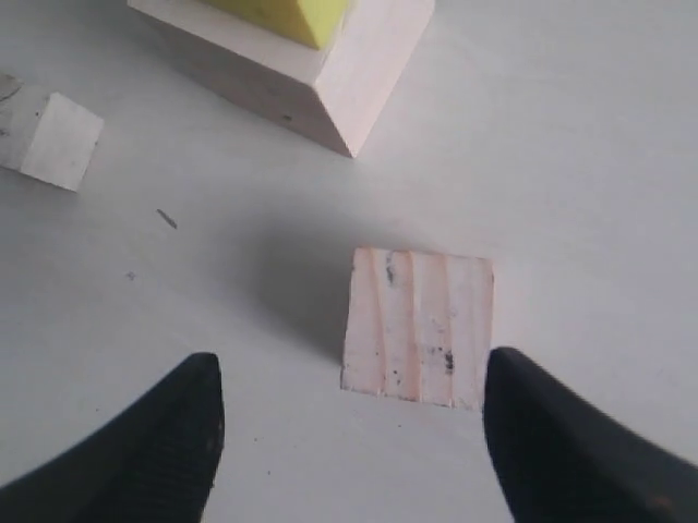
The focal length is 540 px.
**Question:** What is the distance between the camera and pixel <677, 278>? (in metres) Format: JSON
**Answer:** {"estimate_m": 0.220}

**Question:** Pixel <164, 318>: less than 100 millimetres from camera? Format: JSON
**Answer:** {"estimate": false}

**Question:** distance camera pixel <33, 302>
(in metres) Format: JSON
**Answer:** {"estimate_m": 0.274}

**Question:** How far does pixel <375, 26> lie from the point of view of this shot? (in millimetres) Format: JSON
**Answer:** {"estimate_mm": 201}

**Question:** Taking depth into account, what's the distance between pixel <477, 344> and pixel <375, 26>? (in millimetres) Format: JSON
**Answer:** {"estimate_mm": 121}

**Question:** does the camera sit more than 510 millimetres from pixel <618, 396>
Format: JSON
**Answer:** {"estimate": false}

